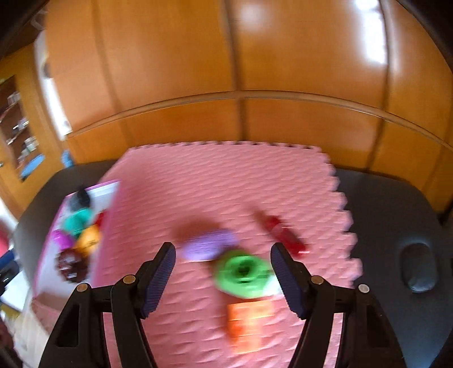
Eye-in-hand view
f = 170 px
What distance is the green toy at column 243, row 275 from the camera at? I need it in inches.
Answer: It's 6.6 in away.
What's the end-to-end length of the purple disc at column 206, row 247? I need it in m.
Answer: Looks like 0.070 m.
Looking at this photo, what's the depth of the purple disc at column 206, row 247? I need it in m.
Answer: About 0.209 m.
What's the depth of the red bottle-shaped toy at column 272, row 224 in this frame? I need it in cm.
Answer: Somewhere near 22.8 cm.
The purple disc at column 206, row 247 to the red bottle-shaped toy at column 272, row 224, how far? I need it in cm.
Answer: 9.3 cm
